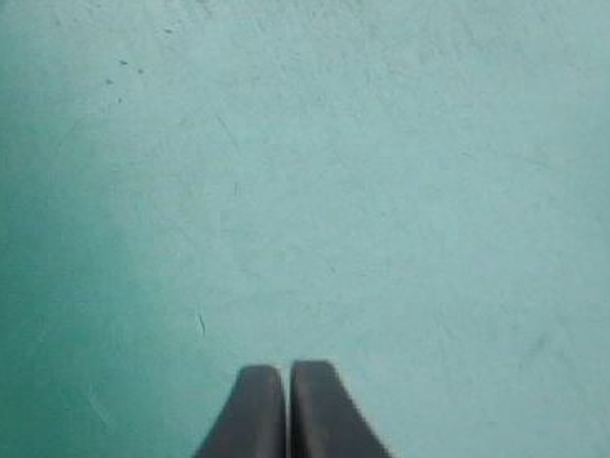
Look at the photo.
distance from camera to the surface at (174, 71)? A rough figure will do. It's about 41 centimetres away.
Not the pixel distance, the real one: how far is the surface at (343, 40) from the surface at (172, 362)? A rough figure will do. Best guess: 19 centimetres.
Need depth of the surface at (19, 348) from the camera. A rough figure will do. Approximately 35 centimetres.
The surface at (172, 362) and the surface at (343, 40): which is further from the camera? The surface at (343, 40).
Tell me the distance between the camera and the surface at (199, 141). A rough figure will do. 40 centimetres, roughly.
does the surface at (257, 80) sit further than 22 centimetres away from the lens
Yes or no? Yes
